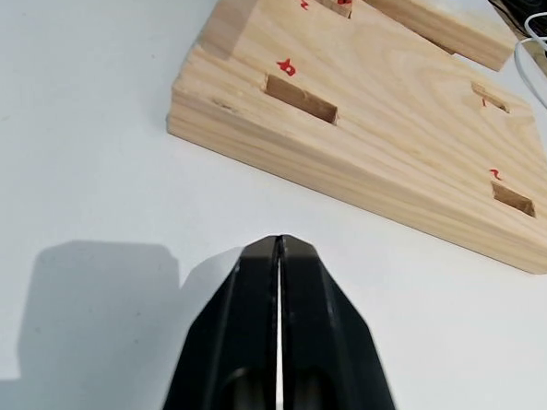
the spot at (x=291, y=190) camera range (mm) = 139
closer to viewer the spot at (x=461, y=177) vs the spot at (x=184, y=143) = spot at (x=184, y=143)
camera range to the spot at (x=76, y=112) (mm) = 120
